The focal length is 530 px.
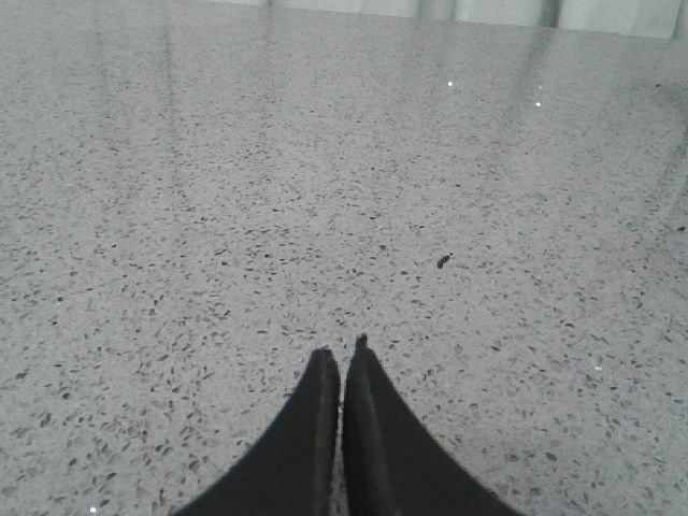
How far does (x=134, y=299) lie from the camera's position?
0.621ft

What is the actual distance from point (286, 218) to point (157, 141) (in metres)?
0.10

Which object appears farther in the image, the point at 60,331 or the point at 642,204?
the point at 642,204

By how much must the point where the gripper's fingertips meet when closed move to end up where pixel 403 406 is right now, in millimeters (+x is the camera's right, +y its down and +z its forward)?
(10, -5, -28)

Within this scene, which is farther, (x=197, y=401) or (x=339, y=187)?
(x=339, y=187)

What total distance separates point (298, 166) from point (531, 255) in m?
0.12

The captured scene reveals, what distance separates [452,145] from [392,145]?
0.04 m

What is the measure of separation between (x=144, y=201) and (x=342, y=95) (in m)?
0.18

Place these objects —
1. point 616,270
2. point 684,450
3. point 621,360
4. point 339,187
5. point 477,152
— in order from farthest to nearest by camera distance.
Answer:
point 477,152 > point 339,187 > point 616,270 > point 621,360 > point 684,450

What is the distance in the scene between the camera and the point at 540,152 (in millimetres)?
316

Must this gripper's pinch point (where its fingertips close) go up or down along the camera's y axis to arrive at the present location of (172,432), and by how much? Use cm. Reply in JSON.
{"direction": "down", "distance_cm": 2.1}

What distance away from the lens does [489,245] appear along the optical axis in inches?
9.17

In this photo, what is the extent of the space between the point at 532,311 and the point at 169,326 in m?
0.13

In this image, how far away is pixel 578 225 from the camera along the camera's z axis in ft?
0.83

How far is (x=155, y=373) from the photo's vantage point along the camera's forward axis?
0.16 meters

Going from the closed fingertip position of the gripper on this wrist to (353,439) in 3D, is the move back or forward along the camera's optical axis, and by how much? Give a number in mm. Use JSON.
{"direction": "back", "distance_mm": 21}

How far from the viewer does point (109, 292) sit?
0.627 ft

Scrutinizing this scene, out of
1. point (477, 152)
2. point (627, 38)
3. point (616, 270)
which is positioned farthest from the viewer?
point (627, 38)

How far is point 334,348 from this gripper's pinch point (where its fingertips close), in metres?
0.06

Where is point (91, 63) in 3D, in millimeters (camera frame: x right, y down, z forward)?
(-179, -122, 379)

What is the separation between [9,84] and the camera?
0.34 m

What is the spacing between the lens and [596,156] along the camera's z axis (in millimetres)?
316

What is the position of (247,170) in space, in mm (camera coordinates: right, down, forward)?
(-50, -34, 272)

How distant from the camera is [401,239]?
23.1cm

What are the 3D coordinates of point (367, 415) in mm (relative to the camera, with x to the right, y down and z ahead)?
(4, 29, 85)

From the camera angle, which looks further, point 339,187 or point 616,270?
point 339,187

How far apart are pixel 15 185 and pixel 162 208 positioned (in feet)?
0.23
